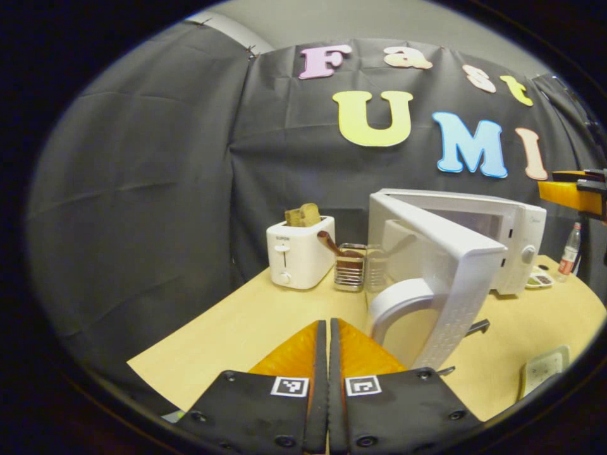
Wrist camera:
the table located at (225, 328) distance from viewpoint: 13.3 inches
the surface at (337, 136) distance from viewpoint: 29.3 inches
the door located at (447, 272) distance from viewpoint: 3.8 inches
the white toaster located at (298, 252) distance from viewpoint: 18.7 inches
